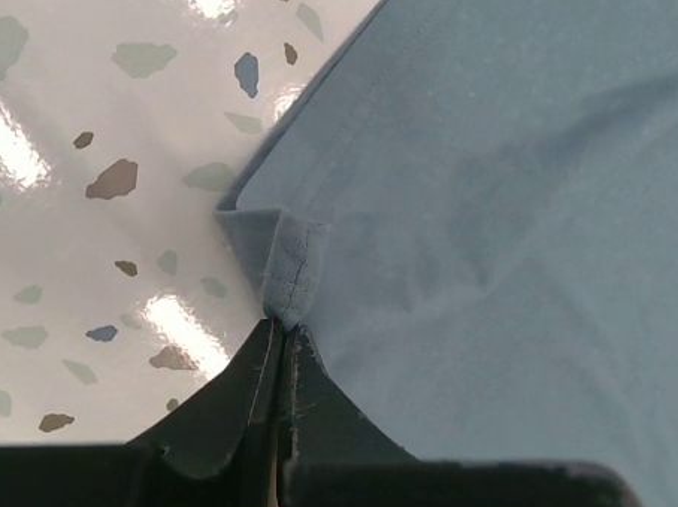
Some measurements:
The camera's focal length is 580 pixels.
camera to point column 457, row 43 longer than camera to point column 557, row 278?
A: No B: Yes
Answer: A
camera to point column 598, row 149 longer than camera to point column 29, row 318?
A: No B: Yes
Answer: B
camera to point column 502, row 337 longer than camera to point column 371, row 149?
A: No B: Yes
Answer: B
